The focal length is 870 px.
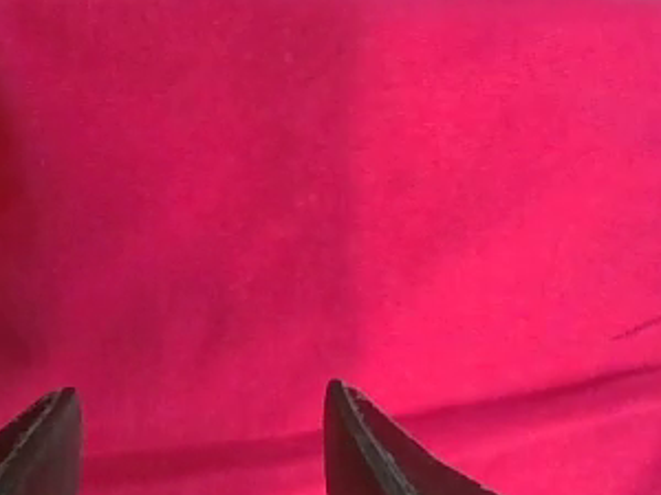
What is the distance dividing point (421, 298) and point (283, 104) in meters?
0.055

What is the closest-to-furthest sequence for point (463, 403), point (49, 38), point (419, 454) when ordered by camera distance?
point (419, 454) < point (49, 38) < point (463, 403)

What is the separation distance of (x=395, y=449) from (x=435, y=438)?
0.098 meters

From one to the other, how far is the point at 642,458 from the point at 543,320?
0.195ft

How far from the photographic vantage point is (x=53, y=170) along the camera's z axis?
14.5 cm

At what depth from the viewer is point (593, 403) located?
23.2 cm

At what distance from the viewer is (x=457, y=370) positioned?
0.677 ft

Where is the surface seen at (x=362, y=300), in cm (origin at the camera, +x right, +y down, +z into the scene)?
(0.6, 1.1, 18.4)

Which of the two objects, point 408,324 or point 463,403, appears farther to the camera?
point 463,403

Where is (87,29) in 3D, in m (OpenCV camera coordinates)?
(-0.041, -0.036, 0.142)

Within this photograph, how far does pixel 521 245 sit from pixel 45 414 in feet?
0.389

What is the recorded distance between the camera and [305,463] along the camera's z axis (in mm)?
187

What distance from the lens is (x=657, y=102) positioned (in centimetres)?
20.9

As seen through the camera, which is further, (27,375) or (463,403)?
(463,403)

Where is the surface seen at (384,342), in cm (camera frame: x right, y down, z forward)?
(1.1, 2.1, 19.0)

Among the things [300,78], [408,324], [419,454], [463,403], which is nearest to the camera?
[419,454]

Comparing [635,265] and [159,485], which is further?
[635,265]

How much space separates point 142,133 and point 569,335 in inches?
4.84

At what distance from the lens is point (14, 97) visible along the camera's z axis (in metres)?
0.138

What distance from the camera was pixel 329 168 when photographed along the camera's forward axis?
17.3 cm

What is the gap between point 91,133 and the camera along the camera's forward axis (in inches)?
5.77

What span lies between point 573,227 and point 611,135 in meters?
0.022

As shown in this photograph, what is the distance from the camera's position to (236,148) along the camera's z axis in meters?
0.162
